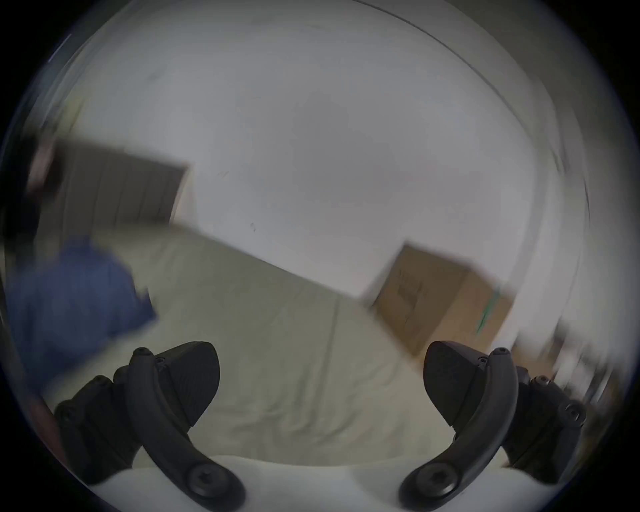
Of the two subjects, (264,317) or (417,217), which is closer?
(264,317)

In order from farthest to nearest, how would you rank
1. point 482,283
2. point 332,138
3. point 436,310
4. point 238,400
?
point 332,138, point 436,310, point 482,283, point 238,400

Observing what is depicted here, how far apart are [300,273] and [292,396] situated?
2.763 feet

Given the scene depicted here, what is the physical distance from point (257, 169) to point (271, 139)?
0.205 metres

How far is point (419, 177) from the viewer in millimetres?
1040

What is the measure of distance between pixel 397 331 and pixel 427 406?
53.6 centimetres

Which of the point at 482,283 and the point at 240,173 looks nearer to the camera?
the point at 482,283

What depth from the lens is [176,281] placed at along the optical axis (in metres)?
0.544

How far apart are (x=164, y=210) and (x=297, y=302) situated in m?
0.922

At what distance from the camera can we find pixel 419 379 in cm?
48.3

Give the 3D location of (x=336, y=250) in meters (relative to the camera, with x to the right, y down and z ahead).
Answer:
(0.099, -0.035, 1.130)

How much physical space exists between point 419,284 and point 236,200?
44.73 inches

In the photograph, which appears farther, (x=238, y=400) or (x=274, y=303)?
(x=274, y=303)

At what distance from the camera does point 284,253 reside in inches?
44.13

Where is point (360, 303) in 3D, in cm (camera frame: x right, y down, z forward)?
(22.4, 26.4, 102.0)

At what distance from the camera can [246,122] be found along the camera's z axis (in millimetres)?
942

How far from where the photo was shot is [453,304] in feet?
1.962

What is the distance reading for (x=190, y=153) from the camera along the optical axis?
95.7 centimetres

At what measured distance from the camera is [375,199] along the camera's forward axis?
1073mm

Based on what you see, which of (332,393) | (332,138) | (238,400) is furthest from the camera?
(332,138)

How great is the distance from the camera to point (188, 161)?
96.8 centimetres

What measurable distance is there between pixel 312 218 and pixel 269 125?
653mm

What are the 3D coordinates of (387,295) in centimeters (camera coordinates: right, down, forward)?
(43.8, 25.3, 115.9)
